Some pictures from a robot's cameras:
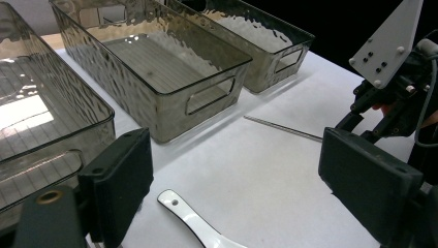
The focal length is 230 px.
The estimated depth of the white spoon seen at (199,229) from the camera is 20.2 cm.
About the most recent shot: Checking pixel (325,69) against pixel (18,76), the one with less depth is pixel (18,76).
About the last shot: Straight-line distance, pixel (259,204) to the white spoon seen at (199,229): 6.8 cm.
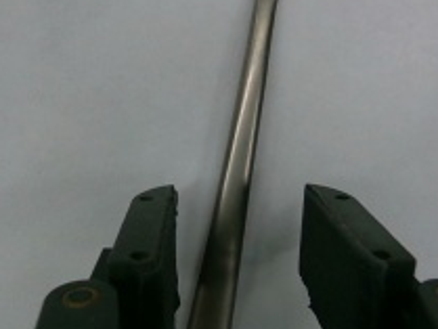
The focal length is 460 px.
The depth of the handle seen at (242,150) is 11.7 cm.
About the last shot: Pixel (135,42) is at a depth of 11.4 cm.
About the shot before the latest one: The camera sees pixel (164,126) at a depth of 24.5 cm.
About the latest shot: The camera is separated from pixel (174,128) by 11.6 cm.
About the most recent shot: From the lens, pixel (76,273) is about 11.6 cm away.
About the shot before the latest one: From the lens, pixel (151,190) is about 22.4 cm away.
